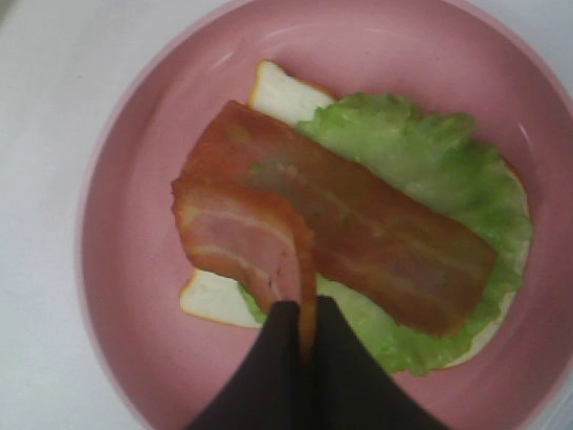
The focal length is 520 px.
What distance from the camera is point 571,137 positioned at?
199mm

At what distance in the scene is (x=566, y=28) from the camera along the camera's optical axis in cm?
22.1

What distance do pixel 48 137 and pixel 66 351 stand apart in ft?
0.311

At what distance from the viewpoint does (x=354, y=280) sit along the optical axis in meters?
0.200

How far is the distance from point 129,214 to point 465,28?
15.3 cm

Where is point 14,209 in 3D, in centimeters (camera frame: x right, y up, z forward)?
(-11.9, 0.3, 23.3)

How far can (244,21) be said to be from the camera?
0.202m

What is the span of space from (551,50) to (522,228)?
8.1cm

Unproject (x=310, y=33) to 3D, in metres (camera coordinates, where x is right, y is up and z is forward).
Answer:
(0.010, 0.074, 0.213)

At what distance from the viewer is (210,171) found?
195mm

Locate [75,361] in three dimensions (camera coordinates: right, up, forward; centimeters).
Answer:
(-9.4, -6.5, 23.9)

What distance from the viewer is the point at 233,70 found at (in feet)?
0.704

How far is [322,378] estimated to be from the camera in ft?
0.294

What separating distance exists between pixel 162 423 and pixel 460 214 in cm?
14.2

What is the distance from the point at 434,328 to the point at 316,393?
11.8 cm

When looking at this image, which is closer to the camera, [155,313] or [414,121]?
[414,121]

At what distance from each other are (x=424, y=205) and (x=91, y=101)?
147 mm

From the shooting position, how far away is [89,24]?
8.87 inches

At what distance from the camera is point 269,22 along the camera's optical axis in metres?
0.207
